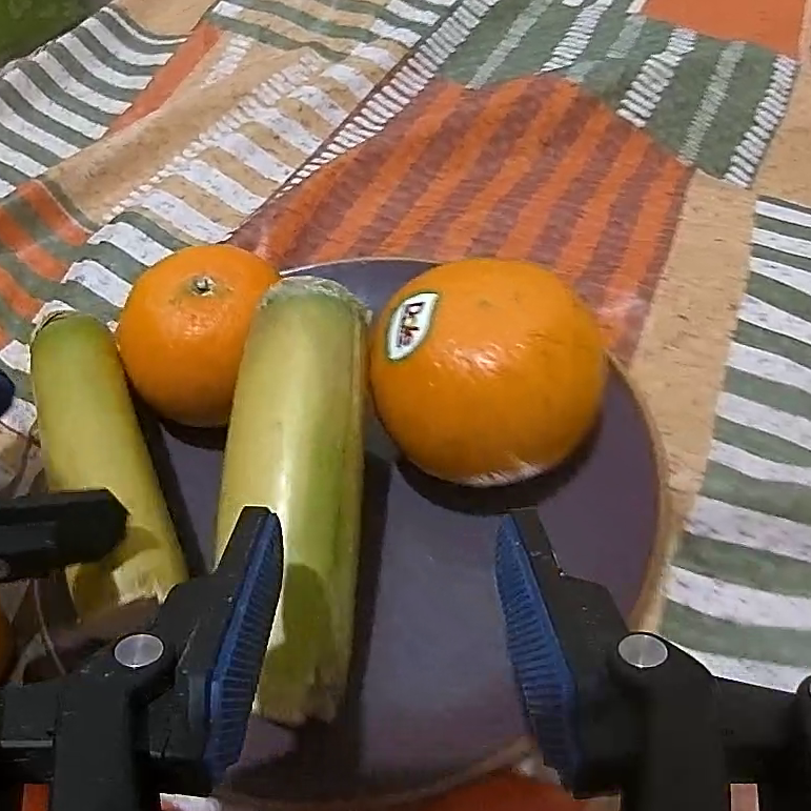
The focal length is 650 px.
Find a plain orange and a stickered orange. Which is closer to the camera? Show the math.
Plain orange: pixel (199, 346), depth ≈ 19.4 cm
Stickered orange: pixel (488, 383), depth ≈ 15.8 cm
Compare the depths: 15.8 < 19.4
Closer: stickered orange
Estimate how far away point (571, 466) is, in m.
0.19
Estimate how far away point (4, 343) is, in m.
0.27
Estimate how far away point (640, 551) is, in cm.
15.5
